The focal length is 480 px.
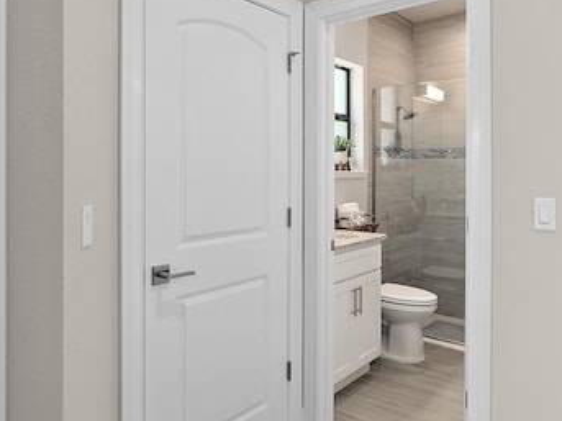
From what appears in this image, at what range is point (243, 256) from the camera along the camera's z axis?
205 centimetres

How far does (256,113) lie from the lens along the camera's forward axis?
2.06 metres

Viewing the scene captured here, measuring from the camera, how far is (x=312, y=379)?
2363 mm

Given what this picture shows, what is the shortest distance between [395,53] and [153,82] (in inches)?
116

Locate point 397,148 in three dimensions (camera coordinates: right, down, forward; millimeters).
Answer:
(1023, -547, 4062)

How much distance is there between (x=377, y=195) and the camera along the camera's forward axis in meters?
3.95

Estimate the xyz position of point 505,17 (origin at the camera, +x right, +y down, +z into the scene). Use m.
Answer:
(0.83, -0.71, 1.65)

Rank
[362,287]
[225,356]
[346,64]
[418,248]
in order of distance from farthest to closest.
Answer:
[418,248] > [346,64] > [362,287] > [225,356]

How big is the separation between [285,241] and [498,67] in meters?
1.18

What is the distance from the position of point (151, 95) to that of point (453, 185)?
3020 mm

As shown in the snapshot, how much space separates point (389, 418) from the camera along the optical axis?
2525 mm

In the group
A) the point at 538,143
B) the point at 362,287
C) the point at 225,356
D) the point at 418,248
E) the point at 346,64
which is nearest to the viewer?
the point at 538,143

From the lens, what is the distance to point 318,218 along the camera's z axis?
2.27 m

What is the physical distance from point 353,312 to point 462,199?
1744mm

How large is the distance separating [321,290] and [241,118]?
2.98 ft

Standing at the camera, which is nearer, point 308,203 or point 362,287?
point 308,203

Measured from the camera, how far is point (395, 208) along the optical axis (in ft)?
13.3

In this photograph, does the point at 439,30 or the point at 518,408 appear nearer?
the point at 518,408

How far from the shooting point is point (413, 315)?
10.4 feet

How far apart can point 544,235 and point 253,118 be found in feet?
4.03

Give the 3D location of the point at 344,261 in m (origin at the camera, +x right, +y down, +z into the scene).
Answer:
(0.36, 0.28, 2.66)

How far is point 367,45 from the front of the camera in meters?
3.76

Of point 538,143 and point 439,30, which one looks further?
point 439,30
